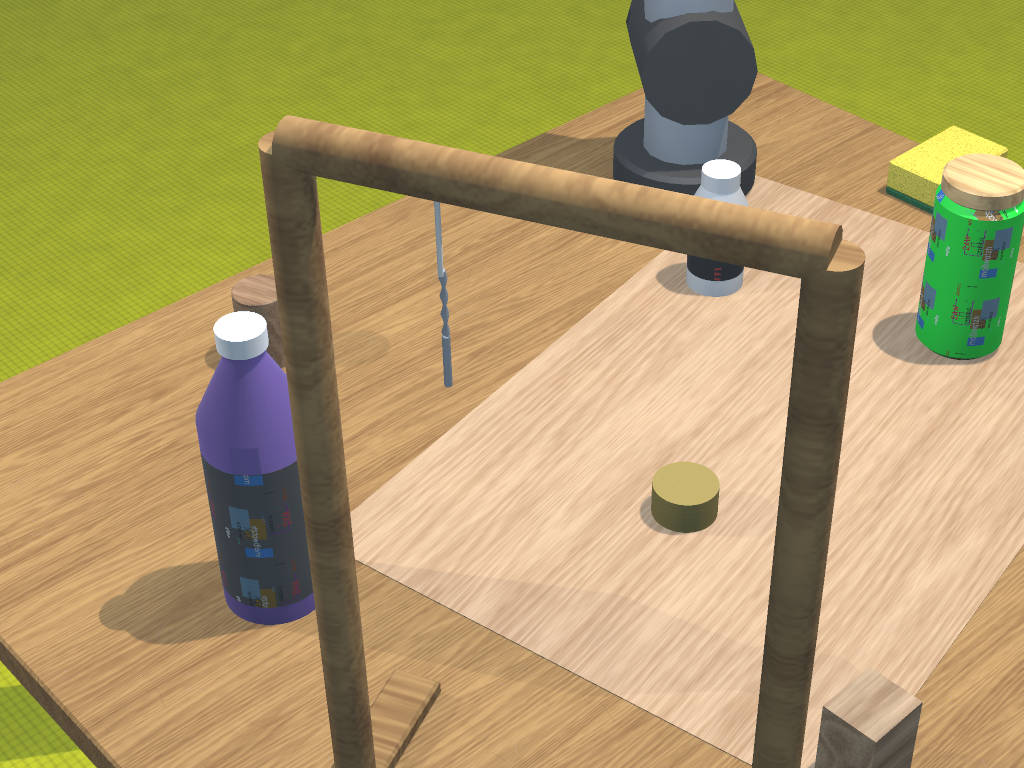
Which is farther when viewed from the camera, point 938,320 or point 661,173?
point 661,173

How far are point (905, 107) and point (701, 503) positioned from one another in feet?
8.213

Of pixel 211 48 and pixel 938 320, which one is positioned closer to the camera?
pixel 938 320

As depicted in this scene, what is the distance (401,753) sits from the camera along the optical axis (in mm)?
983

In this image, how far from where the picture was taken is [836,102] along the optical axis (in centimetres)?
346.7

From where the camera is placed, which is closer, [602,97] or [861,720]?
[861,720]

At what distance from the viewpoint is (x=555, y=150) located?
5.061 ft

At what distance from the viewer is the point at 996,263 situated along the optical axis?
48.04 inches

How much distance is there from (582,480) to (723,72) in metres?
0.397

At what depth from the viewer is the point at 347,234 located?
1.436 meters

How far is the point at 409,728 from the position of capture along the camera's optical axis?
38.90 inches

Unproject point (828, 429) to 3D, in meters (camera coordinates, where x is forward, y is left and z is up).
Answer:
(0.680, -0.126, -0.018)

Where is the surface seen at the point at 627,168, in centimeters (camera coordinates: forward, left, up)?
(145.2, -9.8, 18.3)

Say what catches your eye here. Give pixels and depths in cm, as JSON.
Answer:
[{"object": "jar", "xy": [971, 256], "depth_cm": 121.7}]

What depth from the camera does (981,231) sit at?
1.203 metres

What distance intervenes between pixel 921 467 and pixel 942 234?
173 mm

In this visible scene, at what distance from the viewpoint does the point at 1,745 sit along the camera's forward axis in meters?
2.155

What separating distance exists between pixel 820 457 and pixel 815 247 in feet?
0.320
